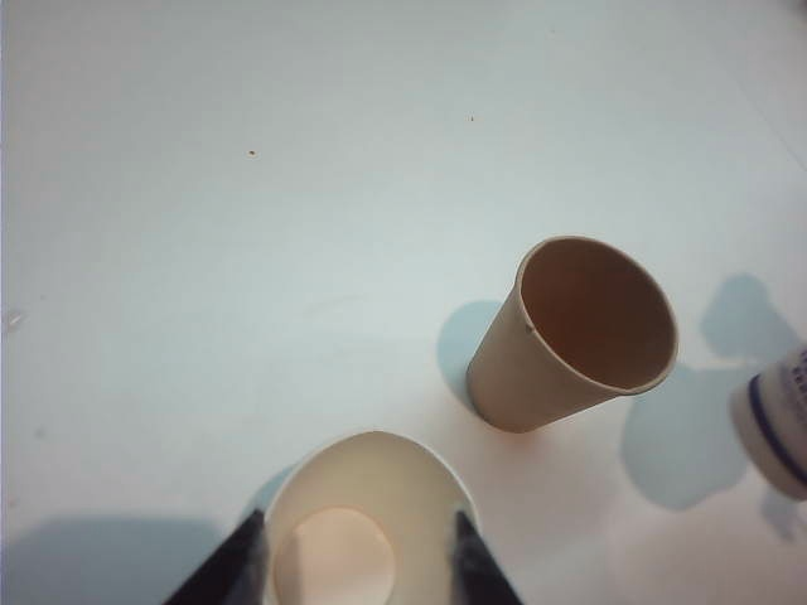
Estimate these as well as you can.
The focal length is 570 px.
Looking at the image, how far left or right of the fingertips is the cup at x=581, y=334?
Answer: Right 9.5 centimetres
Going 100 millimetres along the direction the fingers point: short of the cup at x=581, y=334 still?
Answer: Yes
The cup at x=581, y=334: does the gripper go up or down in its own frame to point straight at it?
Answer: Down
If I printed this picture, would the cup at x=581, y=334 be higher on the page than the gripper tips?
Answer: Yes
